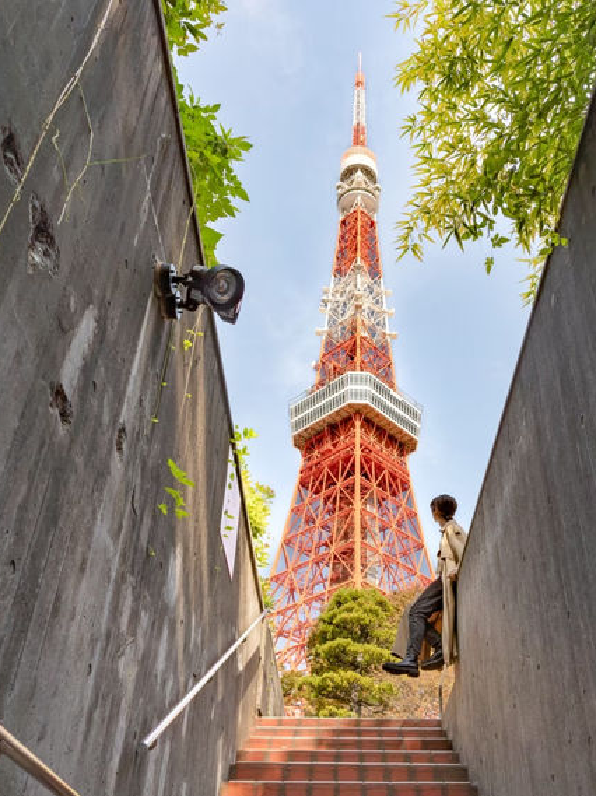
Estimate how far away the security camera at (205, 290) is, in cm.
215.6
